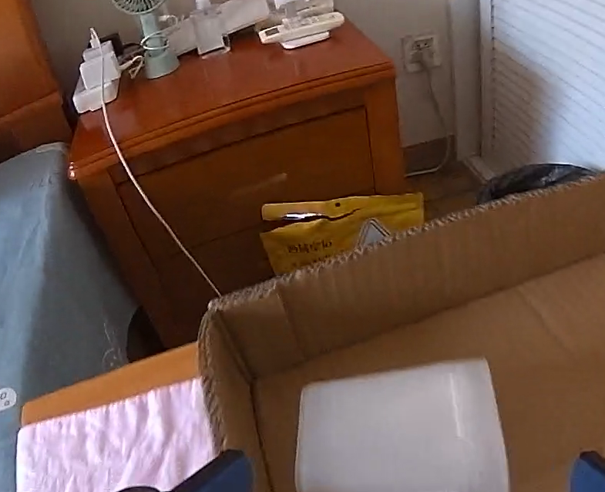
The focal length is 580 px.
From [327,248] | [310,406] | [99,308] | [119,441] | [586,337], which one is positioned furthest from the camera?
[327,248]

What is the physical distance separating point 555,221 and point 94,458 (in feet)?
0.97

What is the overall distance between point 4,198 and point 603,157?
0.95m

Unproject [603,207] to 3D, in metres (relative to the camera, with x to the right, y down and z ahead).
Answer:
(0.170, -0.026, 0.298)

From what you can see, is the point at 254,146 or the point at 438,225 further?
the point at 254,146

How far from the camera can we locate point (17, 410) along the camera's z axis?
469 millimetres

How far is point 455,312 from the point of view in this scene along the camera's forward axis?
313mm

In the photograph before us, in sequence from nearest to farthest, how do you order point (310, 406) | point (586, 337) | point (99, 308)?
point (310, 406), point (586, 337), point (99, 308)

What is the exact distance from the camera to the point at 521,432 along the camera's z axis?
0.24 meters

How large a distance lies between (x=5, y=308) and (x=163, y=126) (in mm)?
319

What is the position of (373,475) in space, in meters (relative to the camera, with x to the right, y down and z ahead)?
(0.025, 0.087, 0.206)

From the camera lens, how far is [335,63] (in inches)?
31.34

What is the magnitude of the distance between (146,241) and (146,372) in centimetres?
52.4

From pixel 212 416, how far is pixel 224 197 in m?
0.64

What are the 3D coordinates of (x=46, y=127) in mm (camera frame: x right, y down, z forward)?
(-423, -200, 863)

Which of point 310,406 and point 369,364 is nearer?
point 310,406

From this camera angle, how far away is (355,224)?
86.2 centimetres

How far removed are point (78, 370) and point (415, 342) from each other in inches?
18.23

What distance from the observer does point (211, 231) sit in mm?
866

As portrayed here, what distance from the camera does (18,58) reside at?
2.642 ft

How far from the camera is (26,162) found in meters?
0.83

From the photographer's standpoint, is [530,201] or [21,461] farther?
[21,461]

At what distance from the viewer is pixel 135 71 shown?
3.092ft
